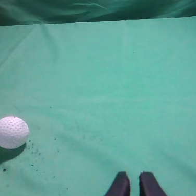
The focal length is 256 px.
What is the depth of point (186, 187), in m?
0.256
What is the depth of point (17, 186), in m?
0.271
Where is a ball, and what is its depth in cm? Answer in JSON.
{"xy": [11, 132], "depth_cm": 29.3}
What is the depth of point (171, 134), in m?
0.315
